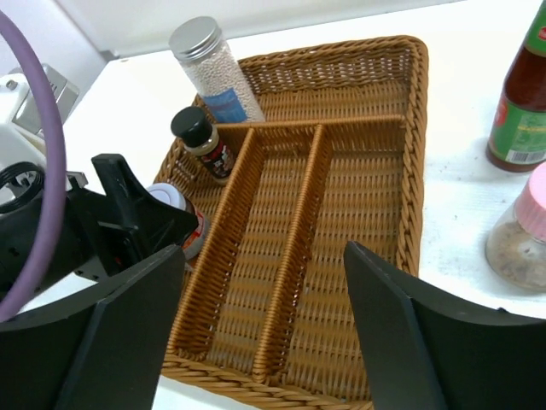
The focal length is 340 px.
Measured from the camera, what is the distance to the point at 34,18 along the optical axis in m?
0.685

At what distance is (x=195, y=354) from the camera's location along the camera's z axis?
1.026 feet

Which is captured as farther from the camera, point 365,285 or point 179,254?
point 179,254

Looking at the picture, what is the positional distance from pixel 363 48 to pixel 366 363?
379 millimetres

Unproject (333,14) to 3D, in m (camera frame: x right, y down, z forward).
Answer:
(0.102, -0.332, 0.572)

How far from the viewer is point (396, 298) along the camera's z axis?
0.086m

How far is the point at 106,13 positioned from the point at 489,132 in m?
0.761

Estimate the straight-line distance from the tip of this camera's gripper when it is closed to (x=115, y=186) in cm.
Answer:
13.0

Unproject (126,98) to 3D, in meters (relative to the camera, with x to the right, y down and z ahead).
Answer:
(-0.290, -0.214, 0.653)

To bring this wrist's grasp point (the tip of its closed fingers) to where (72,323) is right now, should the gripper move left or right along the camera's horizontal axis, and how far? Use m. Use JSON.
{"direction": "left", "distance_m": 0.037}

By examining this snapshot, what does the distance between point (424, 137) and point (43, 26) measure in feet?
2.642

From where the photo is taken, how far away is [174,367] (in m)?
0.272

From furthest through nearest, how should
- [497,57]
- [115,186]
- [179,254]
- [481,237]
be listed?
[497,57]
[481,237]
[115,186]
[179,254]

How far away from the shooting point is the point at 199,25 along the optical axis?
1.160ft

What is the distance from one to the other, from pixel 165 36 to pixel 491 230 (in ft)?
2.360

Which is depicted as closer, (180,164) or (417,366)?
(417,366)

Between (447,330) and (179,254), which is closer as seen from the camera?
(447,330)

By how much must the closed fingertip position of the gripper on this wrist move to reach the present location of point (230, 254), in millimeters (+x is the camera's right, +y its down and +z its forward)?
(-42, 31, 211)

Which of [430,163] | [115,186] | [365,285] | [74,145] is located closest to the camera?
[365,285]

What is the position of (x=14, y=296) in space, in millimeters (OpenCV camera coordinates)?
(-125, 43, 159)

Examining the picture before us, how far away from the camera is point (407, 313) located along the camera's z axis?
79 millimetres

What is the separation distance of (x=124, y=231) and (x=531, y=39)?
311 millimetres

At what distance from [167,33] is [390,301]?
78.1 centimetres

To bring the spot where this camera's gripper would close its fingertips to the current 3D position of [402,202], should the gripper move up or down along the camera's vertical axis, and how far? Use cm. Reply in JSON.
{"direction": "up", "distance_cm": 2.3}

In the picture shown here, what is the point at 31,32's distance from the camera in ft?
2.238

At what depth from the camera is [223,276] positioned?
1.146 ft

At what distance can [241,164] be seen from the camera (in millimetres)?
374
